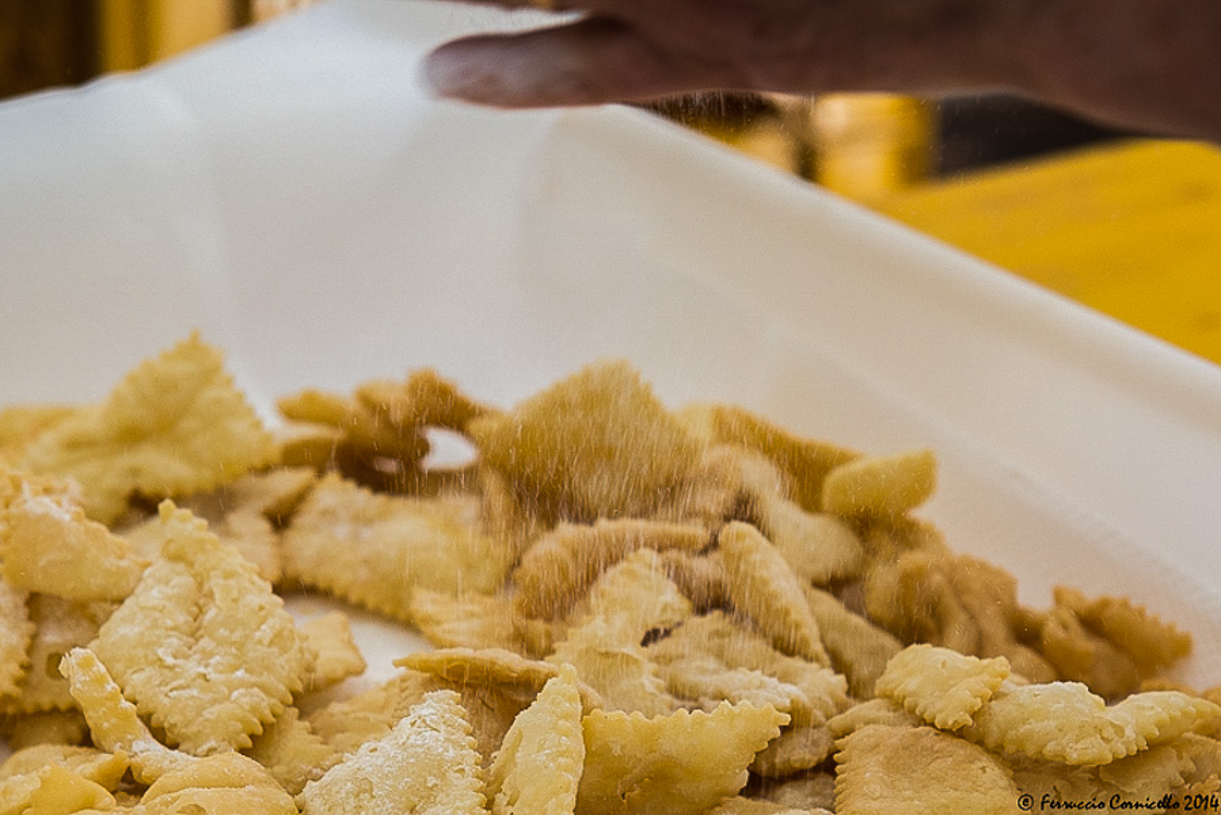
Operator: what depth is the fried pastry piece @ column 156, row 433 at
Round it. Say it as you would aloud.
Robot: Forty-four centimetres
